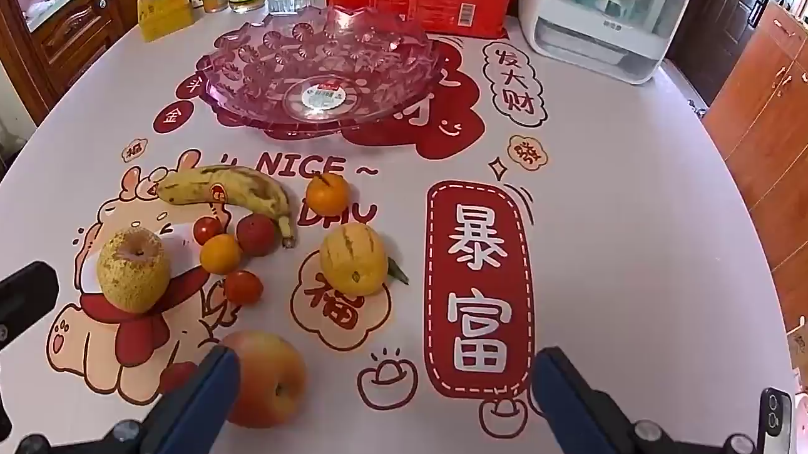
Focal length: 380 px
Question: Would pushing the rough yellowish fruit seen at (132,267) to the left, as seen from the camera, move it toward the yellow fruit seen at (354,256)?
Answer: No.

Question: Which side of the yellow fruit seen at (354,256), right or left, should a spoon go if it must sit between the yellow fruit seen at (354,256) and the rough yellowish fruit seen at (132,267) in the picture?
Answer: Left.

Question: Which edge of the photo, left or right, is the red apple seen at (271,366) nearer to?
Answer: Left.

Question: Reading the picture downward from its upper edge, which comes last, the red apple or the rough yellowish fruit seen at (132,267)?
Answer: The red apple.

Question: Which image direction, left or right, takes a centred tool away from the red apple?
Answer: Right.

